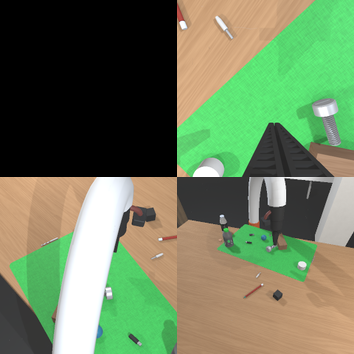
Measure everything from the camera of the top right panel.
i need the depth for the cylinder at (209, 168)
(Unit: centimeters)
about 26 centimeters
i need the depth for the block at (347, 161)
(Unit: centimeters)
about 24 centimeters
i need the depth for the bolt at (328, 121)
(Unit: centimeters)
about 25 centimeters
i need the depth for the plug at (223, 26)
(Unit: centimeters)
about 25 centimeters
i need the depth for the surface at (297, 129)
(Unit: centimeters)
about 28 centimeters
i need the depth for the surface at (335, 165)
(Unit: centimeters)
about 24 centimeters
